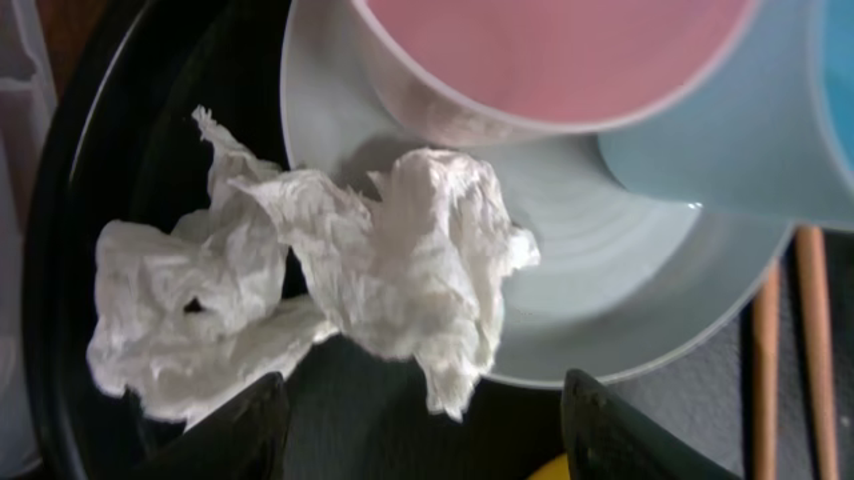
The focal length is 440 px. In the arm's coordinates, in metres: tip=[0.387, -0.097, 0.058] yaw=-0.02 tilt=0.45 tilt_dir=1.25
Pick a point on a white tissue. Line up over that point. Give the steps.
White tissue: at (407, 258)
Spot straight below the gripper: (417, 375)
Offset right in the picture ≈ -0.003 m
Offset up in the picture ≈ 0.029 m
Picture right, in the arm's axes = (cos(yaw), sin(yaw)) = (cos(-0.02), sin(-0.02)) = (1.000, -0.020)
Picture up, in the arm's axes = (-sin(yaw), cos(yaw)) = (0.020, 1.000)
Move = offset right × picture right + offset up × picture up = -0.003 × (1.000, -0.020) + 0.029 × (0.020, 1.000) = (-0.002, 0.029) m
New position = tip + move = (0.387, -0.097) + (-0.002, 0.029) = (0.385, -0.068) m
Distance to move = √((-0.002)² + 0.029²) = 0.029 m
Lined up already (within 0.02 m)? 0.029 ≥ 0.02, so no
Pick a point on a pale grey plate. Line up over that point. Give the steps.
Pale grey plate: at (647, 275)
Spot straight below the gripper: (417, 375)
Offset right in the picture ≈ 0.097 m
Offset up in the picture ≈ 0.020 m
Picture right, in the arm's axes = (cos(yaw), sin(yaw)) = (cos(-0.02), sin(-0.02)) = (1.000, -0.020)
Picture up, in the arm's axes = (-sin(yaw), cos(yaw)) = (0.020, 1.000)
Move = offset right × picture right + offset up × picture up = 0.097 × (1.000, -0.020) + 0.020 × (0.020, 1.000) = (0.097, 0.018) m
New position = tip + move = (0.387, -0.097) + (0.097, 0.018) = (0.484, -0.079) m
Distance to move = √(0.097² + 0.018²) = 0.099 m
Lined up already (within 0.02 m)? 0.099 ≥ 0.02, so no
